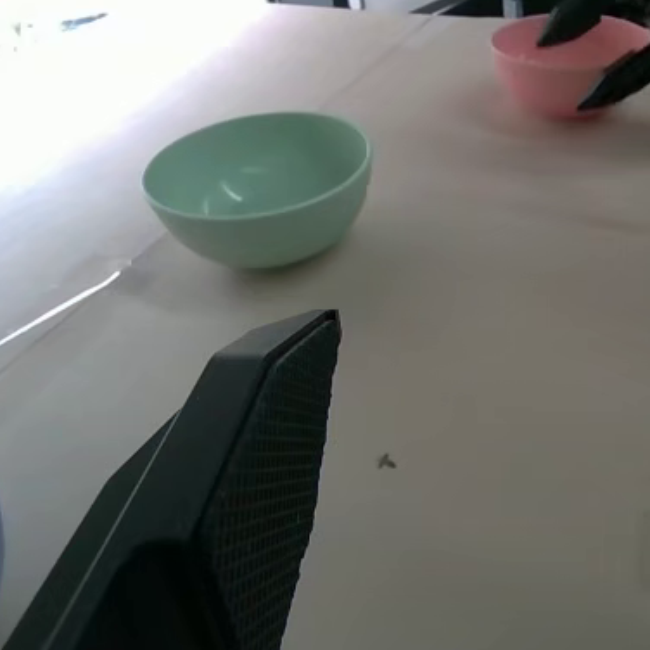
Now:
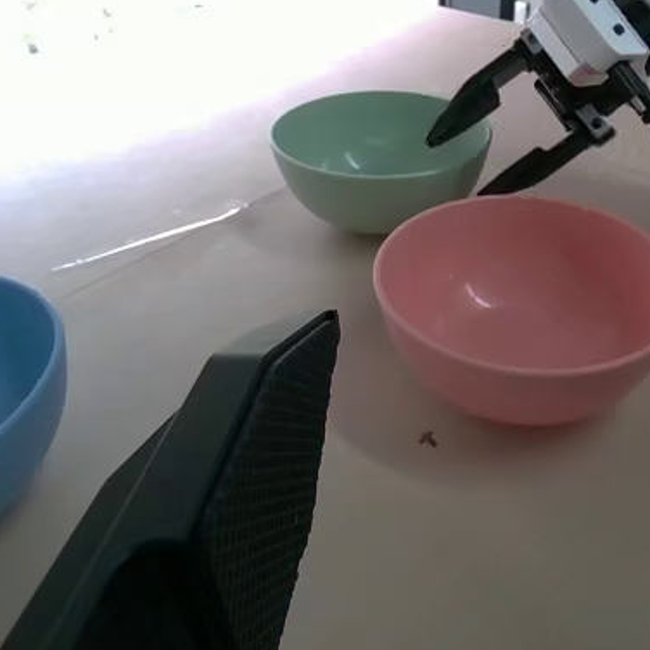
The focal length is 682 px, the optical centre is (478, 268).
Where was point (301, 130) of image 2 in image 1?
[173, 176]
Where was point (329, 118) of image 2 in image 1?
[199, 155]
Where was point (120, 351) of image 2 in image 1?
[42, 457]
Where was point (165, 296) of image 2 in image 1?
[72, 383]
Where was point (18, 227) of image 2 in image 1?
out of view
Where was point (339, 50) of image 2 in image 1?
[177, 66]
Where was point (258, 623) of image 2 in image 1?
on the gripper
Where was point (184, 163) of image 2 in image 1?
[43, 227]
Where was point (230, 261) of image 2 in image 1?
[132, 329]
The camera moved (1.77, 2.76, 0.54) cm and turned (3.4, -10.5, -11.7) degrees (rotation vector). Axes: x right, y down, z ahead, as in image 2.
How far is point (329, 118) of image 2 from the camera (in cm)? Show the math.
In image 1: (199, 155)
Lens distortion: small
Corrected for the turn = (199, 155) rotated by (-3.4, 10.5, 11.7) degrees = (360, 162)
Parallax in y = 162 - 118 = 44 px
Pixels from centre = 162 - 268 = -106 px
Depth = (focal length * move down - pixels from centre * move ahead) / parallax = (682 * 2.76 - (-106) * 0.54) / 44 = (1882.32 - (-57.24)) / 44 = 1939.56 / 44 = 44.1 cm
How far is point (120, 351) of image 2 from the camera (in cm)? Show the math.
In image 1: (42, 457)
Lens distortion: too large to triangulate
Estimated depth ~ 32.1 cm
